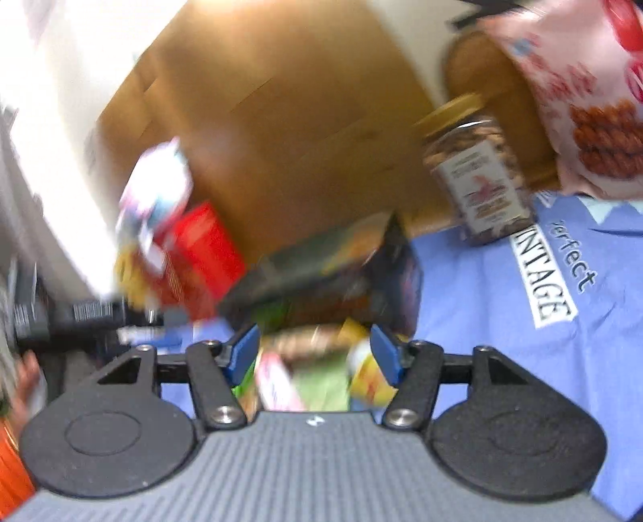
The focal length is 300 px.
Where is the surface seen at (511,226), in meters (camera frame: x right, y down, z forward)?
(0.222, -0.034, 0.281)

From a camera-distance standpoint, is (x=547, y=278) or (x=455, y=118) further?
(x=455, y=118)

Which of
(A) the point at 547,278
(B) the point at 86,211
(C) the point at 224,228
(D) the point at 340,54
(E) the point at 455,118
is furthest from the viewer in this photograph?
(B) the point at 86,211

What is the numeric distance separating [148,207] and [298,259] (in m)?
0.276

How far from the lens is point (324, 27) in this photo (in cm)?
32.5

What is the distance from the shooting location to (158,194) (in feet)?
1.462

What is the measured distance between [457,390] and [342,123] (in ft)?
1.217

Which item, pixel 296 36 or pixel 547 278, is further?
pixel 296 36

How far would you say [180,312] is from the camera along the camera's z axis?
0.885 feet

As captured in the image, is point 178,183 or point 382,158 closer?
point 382,158

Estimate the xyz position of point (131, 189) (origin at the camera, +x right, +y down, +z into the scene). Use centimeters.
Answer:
(-33.0, -12.2, 45.7)

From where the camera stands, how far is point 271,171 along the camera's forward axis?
487 millimetres

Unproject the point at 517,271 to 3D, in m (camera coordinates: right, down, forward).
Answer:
(0.190, 0.014, 0.232)

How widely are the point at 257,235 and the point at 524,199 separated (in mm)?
456

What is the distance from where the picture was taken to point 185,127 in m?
0.492

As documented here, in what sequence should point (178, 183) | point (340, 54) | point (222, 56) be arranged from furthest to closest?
point (178, 183), point (222, 56), point (340, 54)

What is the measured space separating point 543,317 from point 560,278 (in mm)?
45

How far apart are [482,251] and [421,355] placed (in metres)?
0.264

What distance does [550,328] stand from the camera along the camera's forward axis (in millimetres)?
158

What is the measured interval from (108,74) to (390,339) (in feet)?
2.586

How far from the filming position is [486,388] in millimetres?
60

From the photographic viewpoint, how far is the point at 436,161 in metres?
0.304

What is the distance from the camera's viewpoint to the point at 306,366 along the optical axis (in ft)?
0.814
